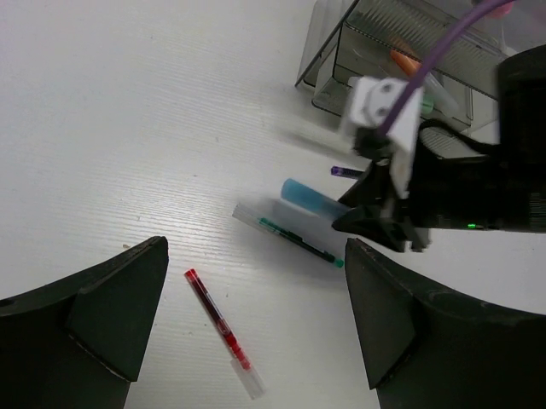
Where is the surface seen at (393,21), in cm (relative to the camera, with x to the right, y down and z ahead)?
(13.0, -19.0, 33.8)

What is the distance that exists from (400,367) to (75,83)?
0.393 metres

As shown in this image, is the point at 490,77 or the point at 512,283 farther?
the point at 512,283

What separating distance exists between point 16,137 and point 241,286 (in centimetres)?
26.4

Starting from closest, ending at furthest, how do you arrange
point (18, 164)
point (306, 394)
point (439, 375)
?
1. point (439, 375)
2. point (18, 164)
3. point (306, 394)

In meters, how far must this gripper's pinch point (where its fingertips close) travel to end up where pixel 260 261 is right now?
0.220

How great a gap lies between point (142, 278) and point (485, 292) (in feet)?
1.636

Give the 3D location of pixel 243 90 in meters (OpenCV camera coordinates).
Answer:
(-0.029, -0.146, 0.416)

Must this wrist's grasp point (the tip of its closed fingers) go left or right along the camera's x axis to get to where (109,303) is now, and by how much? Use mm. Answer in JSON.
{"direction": "left", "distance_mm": 40}

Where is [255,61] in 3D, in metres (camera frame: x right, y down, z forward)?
(-0.014, -0.190, 0.433)

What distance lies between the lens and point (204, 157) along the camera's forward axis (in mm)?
376

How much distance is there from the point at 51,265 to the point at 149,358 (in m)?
0.123

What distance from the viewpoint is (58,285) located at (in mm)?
91

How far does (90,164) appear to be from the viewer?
0.333 m

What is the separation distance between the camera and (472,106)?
0.430m

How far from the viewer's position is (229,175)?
1.246 ft

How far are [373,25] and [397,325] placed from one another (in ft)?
1.139

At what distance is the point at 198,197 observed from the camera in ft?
1.185

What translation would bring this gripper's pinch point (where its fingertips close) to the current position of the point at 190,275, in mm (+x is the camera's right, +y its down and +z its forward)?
(-70, 51, 184)

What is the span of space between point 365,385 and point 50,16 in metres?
0.532

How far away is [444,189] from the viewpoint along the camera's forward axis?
0.802ft

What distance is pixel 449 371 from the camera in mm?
64

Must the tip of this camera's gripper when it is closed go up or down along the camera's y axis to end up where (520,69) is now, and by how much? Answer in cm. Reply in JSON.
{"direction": "up", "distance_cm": 9.7}

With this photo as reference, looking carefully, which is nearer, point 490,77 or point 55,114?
point 55,114

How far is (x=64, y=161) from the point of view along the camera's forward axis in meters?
0.326

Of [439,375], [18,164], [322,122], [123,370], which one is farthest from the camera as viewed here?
[322,122]
